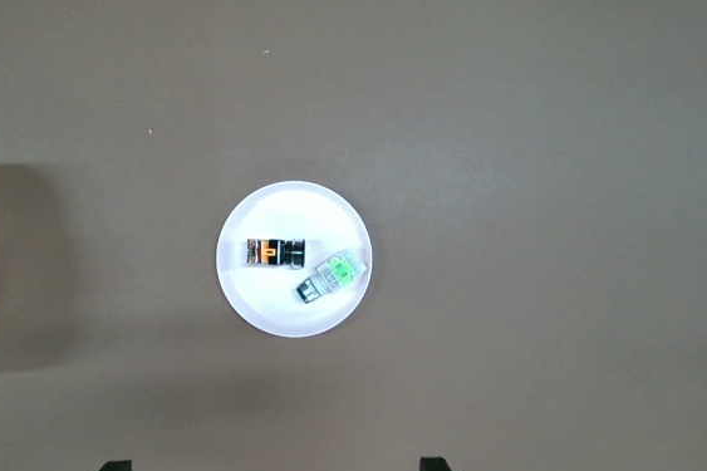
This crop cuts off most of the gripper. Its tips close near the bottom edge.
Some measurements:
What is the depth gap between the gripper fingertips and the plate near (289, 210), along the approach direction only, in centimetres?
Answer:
About 43.5 centimetres along the axis.
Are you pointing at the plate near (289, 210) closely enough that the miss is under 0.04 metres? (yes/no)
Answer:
No.
